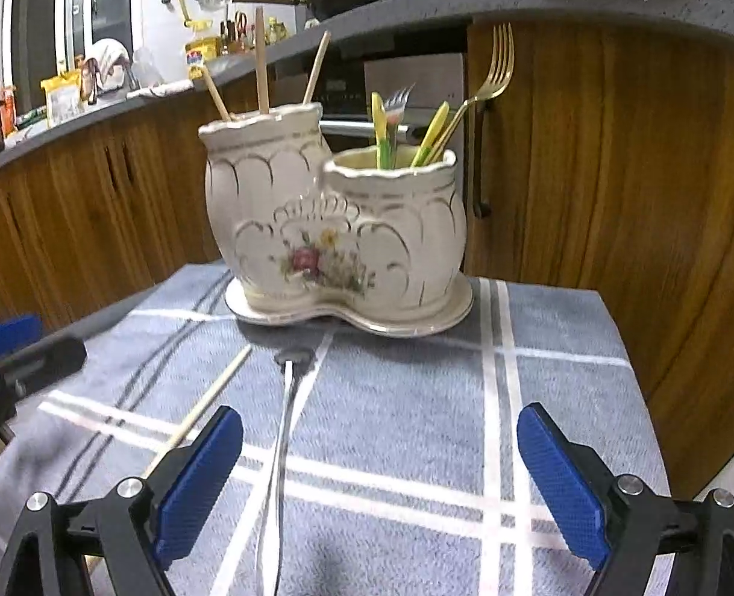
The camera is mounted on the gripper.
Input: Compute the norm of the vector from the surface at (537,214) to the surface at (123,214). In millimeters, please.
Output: 1249 millimeters.
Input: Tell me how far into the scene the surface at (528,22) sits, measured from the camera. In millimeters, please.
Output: 273 millimeters.
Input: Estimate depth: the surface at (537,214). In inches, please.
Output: 14.7 inches.
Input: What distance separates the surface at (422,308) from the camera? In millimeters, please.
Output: 227 millimeters.
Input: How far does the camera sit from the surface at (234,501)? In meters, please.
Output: 0.155 meters.
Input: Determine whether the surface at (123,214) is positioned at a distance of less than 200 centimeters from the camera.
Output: Yes.
